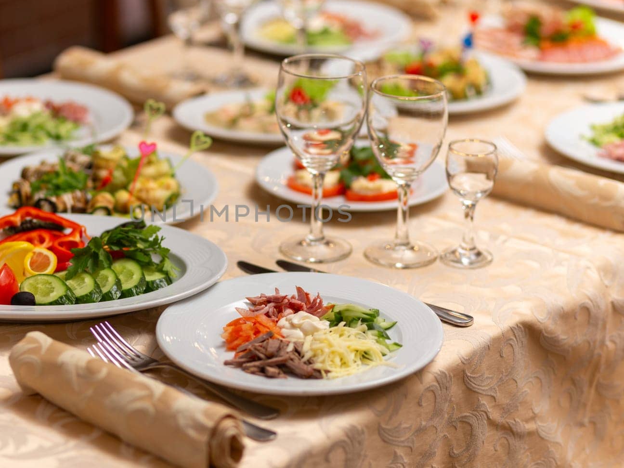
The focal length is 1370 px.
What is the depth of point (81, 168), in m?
1.435
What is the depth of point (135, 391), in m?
0.993
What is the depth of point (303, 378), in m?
1.035
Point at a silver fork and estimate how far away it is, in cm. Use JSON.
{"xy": [152, 363], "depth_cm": 106.6}
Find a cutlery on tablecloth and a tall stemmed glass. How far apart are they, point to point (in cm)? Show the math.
Cutlery on tablecloth: at (294, 266), depth ≈ 124.3 cm
Tall stemmed glass: at (319, 133), depth ≈ 122.5 cm
Difference in the image plane ≈ 12.2 cm
Depth difference = 124.3 - 122.5 = 1.8 cm
Distance = √(difference in the image plane² + depth difference²) = √(12.2² + 1.8²) = 12.3 cm
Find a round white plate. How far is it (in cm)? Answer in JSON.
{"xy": [176, 240], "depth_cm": 125.3}
